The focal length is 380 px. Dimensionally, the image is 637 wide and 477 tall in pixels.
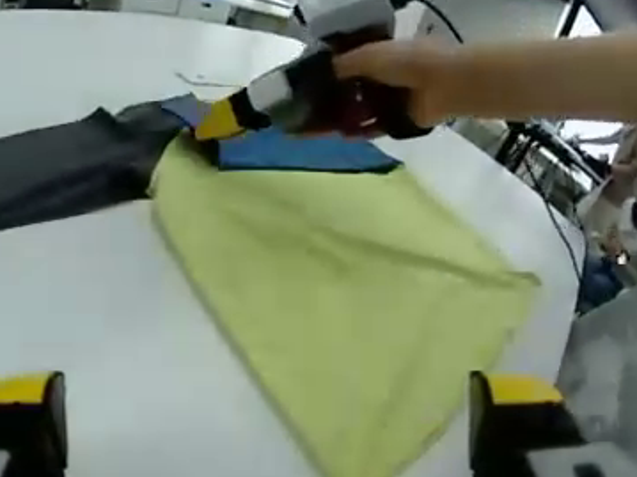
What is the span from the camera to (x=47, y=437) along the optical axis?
0.065 meters

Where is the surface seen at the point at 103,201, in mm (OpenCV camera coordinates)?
(-153, -26, 236)

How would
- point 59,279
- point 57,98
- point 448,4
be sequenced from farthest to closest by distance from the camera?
point 448,4
point 57,98
point 59,279

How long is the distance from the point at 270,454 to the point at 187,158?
0.255 meters

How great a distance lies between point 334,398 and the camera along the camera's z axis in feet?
0.634

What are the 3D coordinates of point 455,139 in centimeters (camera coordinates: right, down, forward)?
(35.5, -24.6, 88.9)

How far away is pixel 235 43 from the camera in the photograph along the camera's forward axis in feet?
2.763

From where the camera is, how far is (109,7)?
188.1cm

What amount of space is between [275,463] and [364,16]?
28.8 cm

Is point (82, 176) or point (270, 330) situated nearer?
point (270, 330)

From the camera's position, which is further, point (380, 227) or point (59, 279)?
point (380, 227)

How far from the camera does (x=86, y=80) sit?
1.249 ft

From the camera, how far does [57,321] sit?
0.509 ft

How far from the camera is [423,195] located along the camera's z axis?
0.458 m

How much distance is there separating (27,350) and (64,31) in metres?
0.696

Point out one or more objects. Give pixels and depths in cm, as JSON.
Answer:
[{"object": "garment", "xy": [345, 291], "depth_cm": 26.3}]

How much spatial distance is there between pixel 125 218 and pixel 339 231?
0.173 meters

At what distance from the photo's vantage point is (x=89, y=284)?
18.2 centimetres
